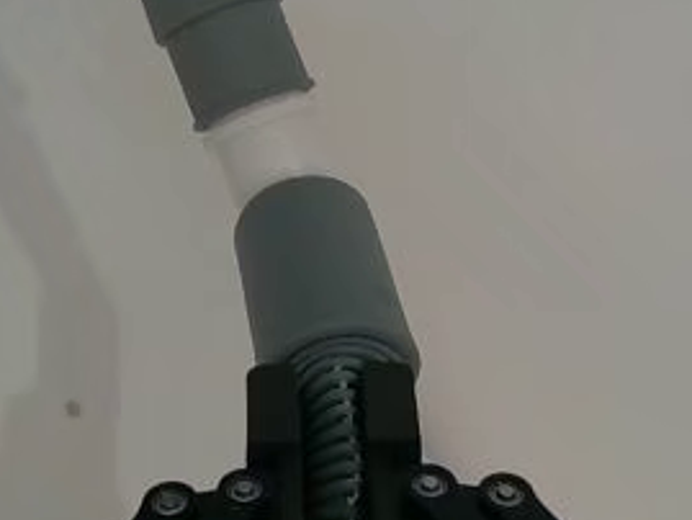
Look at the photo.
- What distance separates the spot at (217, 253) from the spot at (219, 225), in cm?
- 1.0cm.
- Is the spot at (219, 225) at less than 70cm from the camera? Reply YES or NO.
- YES.
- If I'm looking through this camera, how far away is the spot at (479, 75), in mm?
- 416mm.
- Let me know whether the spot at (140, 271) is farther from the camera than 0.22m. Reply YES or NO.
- YES.
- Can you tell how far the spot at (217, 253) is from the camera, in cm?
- 34.2cm.
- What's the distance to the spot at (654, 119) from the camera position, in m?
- 0.410m.
